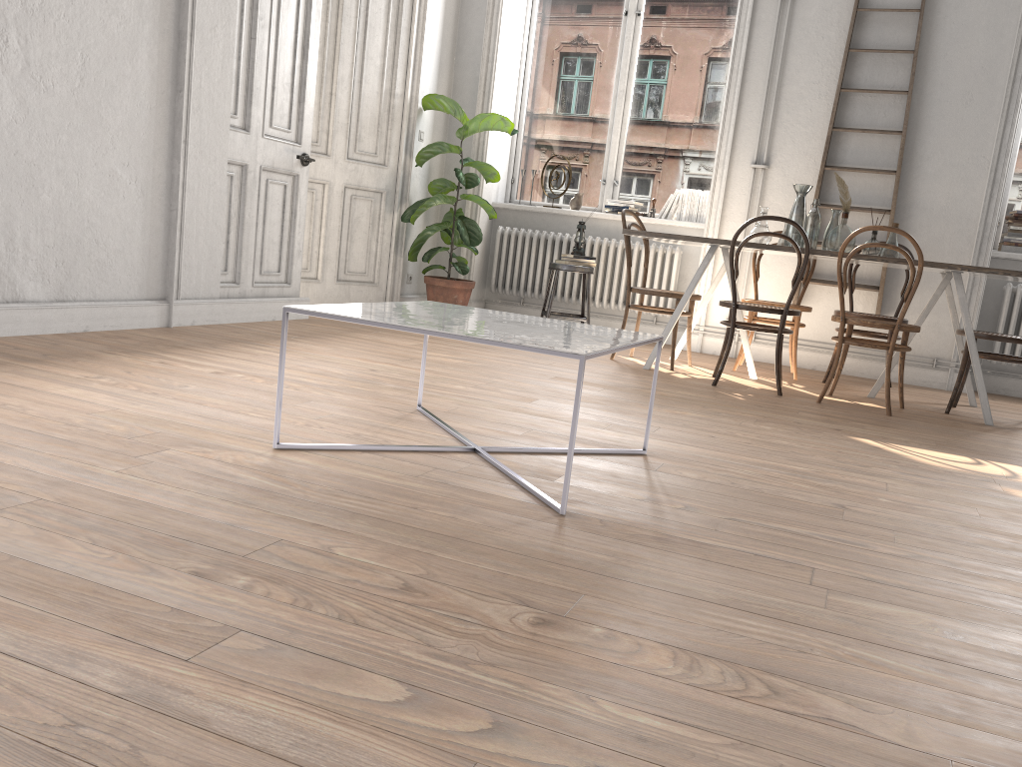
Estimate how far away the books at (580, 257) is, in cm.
658.3
